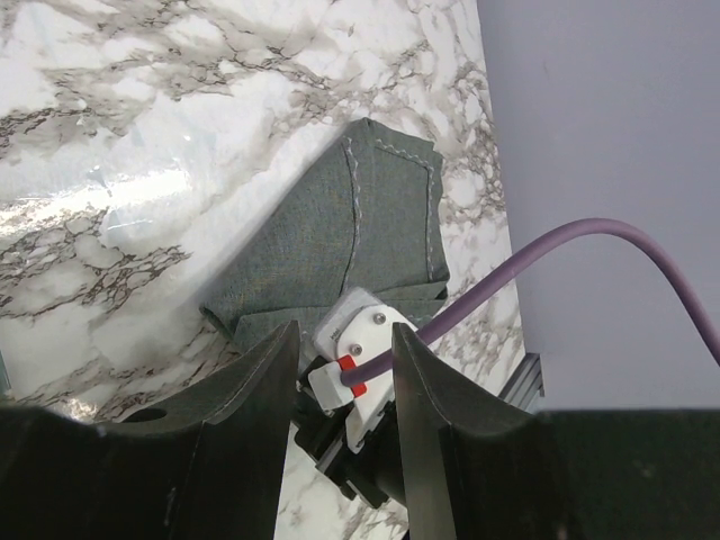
how far the cloth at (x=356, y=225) from gripper fingers
Report lengths in inches. Roughly is fine.
10
